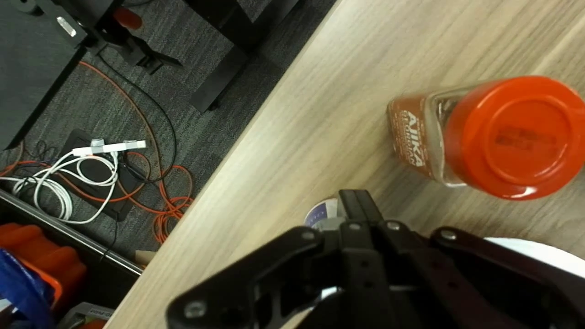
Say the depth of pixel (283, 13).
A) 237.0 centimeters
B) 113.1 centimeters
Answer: B
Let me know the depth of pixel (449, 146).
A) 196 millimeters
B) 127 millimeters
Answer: B
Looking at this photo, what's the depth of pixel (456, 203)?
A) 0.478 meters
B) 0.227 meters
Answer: B
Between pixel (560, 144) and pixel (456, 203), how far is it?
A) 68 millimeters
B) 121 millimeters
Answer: B
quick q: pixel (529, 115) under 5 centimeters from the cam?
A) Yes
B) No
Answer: B
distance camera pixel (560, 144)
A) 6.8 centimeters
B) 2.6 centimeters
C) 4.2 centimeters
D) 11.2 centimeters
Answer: D
